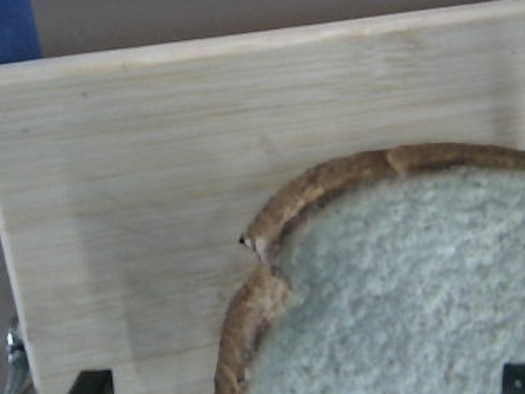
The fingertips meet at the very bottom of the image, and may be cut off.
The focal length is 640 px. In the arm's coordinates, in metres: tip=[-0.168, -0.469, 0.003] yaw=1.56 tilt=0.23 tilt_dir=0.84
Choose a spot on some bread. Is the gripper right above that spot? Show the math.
Bread: pixel (421, 267)
Going straight down, the gripper lands at: (304, 385)
Error right in the picture ≈ 0.019 m
Error up in the picture ≈ 0.040 m
Picture right, in the arm's axes = (cos(yaw), sin(yaw)) = (cos(1.56), sin(1.56)) = (0.011, 1.000)
Picture up, in the arm's axes = (-sin(yaw), cos(yaw)) = (-1.000, 0.011)
Move = error right · picture right + error up · picture up = 0.019 · (0.011, 1.000) + 0.040 · (-1.000, 0.011) = (-0.040, 0.019) m
Goal = tip + move = (-0.168, -0.469) + (-0.040, 0.019) = (-0.208, -0.450) m
Length of the move = √((-0.040)² + 0.019²) = 0.044 m
Lined up (within 0.02 m)? 0.044 ≥ 0.02, so no
